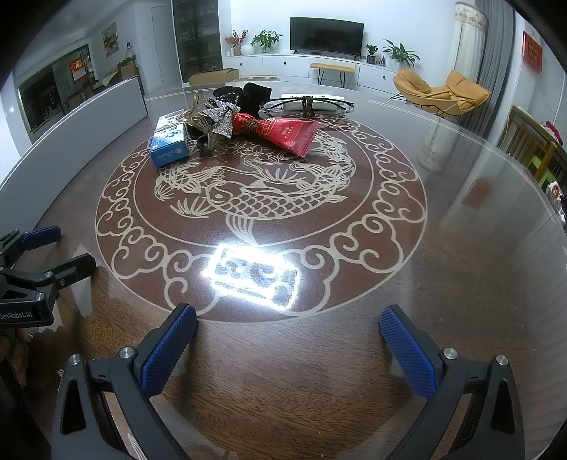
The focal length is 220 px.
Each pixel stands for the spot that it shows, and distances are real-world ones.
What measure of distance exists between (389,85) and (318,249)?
2762 mm

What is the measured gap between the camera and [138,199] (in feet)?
0.562

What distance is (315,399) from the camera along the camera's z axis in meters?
0.086

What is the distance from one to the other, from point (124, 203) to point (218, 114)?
0.433 feet

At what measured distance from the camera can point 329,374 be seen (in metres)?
0.094

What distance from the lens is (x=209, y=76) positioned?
6.804 ft

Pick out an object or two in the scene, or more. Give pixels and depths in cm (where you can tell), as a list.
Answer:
- red packet (284, 134): 19.5 cm
- grey curved panel (89, 117)

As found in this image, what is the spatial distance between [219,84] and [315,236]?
531 mm

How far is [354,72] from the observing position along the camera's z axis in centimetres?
174.9

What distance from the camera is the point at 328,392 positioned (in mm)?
88

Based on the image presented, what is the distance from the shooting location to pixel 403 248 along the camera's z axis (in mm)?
139

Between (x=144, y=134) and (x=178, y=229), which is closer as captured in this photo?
(x=178, y=229)

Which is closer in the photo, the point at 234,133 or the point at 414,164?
the point at 414,164

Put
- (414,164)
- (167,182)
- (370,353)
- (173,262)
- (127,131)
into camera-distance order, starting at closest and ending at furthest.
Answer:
(370,353)
(173,262)
(167,182)
(414,164)
(127,131)

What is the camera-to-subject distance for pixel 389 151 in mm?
219

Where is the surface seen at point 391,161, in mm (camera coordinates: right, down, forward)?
(113, -87, 204)

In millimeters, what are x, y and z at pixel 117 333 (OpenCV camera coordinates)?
(-108, 58, 99)

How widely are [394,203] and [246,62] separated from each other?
10.301 ft
